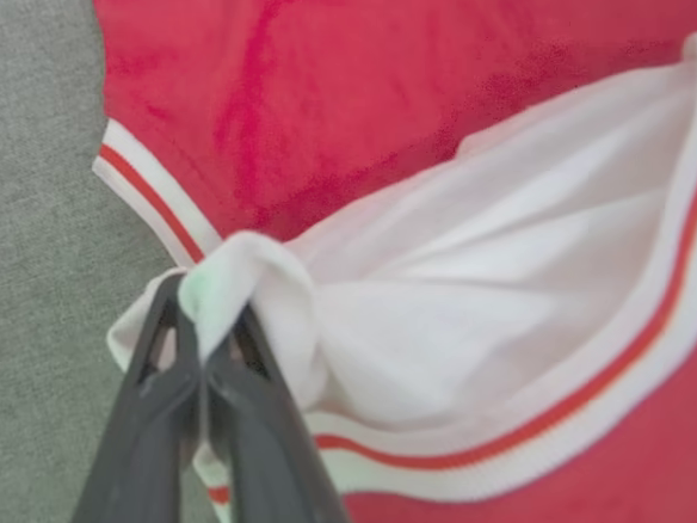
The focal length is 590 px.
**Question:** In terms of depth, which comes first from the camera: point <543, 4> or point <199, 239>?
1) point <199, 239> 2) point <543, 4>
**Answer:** 1

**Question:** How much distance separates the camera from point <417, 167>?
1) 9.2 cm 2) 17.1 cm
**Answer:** 2

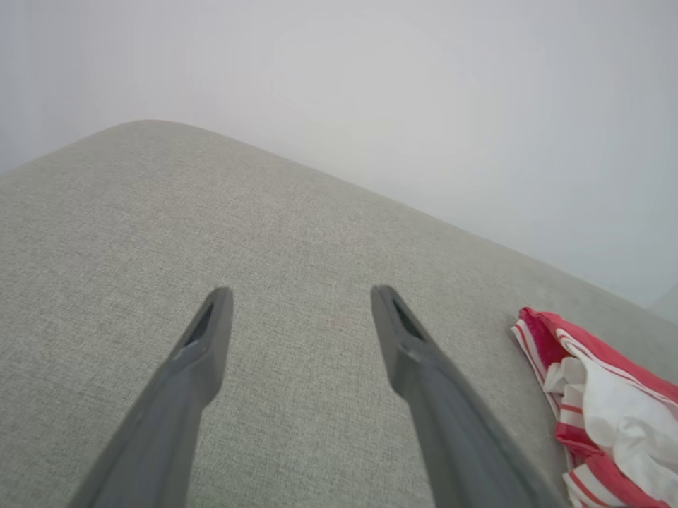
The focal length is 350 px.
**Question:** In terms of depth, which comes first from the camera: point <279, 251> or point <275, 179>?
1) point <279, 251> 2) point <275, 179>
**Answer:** 1

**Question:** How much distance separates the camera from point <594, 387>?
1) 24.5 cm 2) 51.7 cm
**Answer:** 1

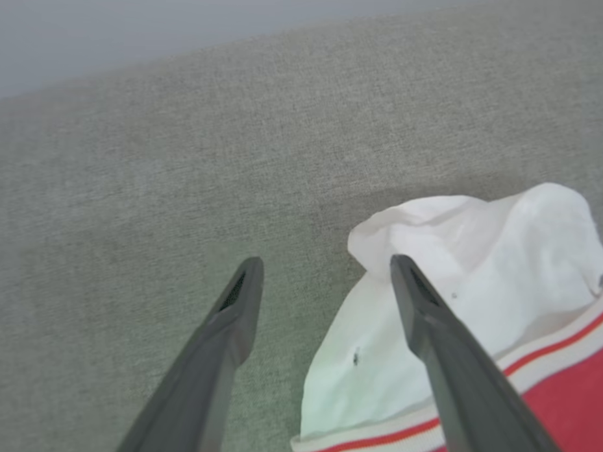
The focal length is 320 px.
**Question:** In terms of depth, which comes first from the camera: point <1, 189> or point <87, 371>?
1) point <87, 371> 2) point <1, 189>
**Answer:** 1

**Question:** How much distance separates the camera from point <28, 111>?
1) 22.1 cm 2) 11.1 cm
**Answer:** 1

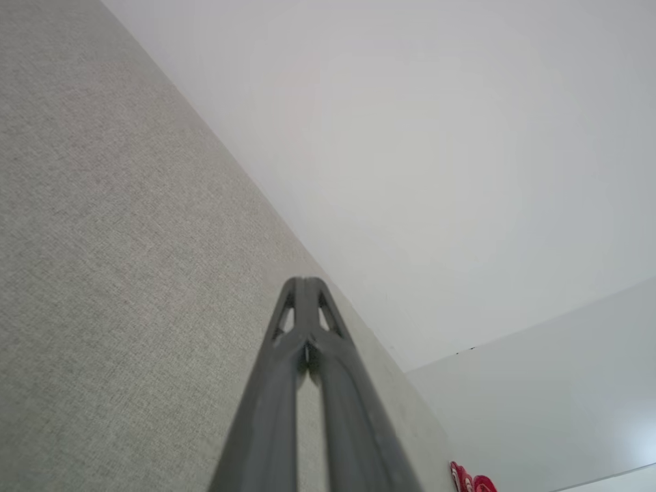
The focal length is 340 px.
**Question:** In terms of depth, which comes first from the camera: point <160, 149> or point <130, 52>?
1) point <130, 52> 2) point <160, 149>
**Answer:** 2

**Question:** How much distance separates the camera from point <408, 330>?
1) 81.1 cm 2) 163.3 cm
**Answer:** 1

